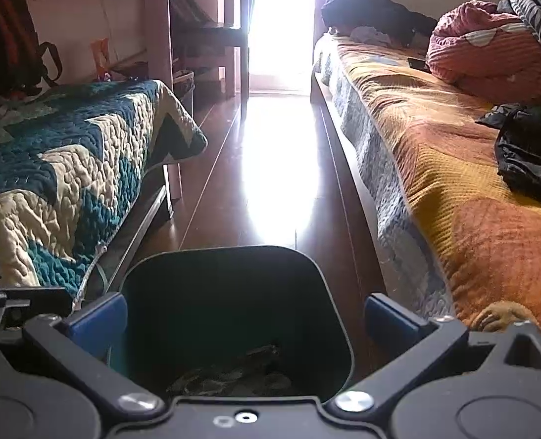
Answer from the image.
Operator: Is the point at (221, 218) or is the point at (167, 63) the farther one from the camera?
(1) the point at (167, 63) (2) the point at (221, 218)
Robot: 2
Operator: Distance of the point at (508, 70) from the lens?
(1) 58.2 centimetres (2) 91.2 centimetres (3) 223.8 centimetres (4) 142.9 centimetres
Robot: 1
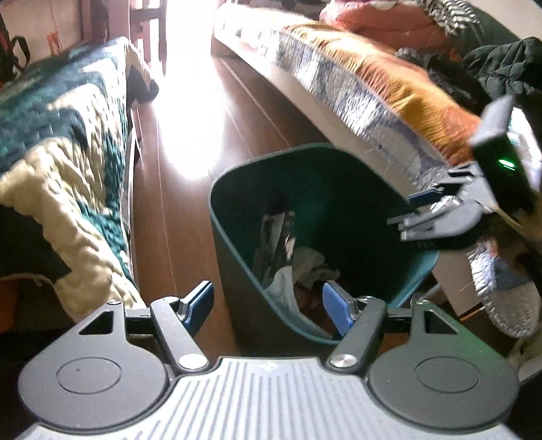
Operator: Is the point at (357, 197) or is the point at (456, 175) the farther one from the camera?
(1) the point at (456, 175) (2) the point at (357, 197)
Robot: 2
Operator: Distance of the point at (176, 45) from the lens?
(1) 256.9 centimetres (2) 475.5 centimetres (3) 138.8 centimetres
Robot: 3
